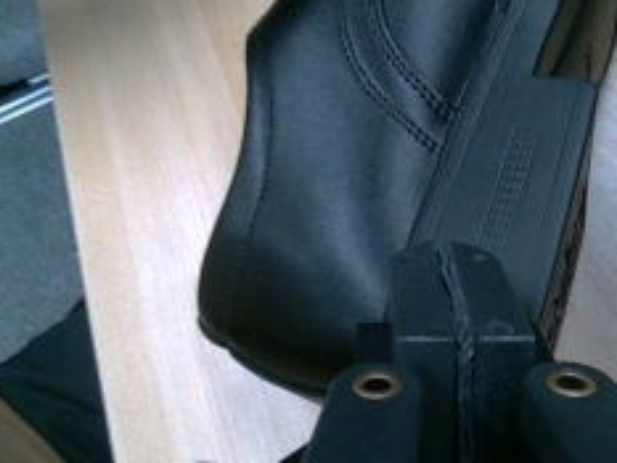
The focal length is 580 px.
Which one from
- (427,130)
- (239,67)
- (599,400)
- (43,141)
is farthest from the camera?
(43,141)

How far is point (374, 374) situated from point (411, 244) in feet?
0.146

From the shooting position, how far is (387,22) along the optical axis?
0.146 m

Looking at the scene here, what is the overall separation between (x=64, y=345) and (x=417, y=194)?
0.267m

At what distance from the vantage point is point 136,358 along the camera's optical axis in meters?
0.229

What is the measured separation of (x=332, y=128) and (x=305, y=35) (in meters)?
0.028

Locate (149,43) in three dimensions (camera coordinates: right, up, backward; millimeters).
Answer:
(-78, 94, -305)

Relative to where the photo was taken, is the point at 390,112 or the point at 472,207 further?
the point at 390,112

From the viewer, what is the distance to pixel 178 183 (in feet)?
0.849

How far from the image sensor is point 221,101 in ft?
0.892

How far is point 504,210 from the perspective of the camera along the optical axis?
108mm

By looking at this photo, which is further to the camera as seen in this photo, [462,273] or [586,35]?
[586,35]

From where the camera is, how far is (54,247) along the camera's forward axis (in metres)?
1.222

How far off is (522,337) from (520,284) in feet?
0.064

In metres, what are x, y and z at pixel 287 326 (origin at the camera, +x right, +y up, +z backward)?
(-0.005, -0.024, -0.147)

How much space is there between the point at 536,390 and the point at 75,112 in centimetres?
28.3

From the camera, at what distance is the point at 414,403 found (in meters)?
0.065

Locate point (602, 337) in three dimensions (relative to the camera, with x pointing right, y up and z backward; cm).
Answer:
(9.5, -3.4, -17.4)

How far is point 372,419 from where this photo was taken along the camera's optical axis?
0.063 meters

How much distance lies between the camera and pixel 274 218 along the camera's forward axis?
0.148 meters

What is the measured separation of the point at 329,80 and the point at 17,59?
1513 millimetres

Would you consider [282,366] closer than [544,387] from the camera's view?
No

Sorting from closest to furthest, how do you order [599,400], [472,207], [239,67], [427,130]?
[599,400] < [472,207] < [427,130] < [239,67]
